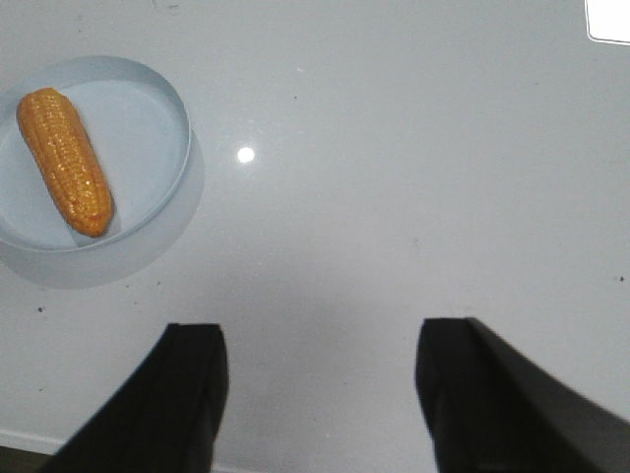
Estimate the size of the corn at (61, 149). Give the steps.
True size: about 12.7 cm
Edges: (34, 92), (101, 233)
Apparent size = sqrt((101 - 34)^2 + (233 - 92)^2) = 156 px
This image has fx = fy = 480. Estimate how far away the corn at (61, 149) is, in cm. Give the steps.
Distance = focal length * true size / apparent size = 480 * 12.7 / 156 = 39.1 cm
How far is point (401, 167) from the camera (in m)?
0.40
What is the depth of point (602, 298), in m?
0.35
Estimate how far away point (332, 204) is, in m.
0.39
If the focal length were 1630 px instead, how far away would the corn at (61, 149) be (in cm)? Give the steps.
Distance = focal length * true size / apparent size = 1630 * 12.7 / 156 = 132.7 cm
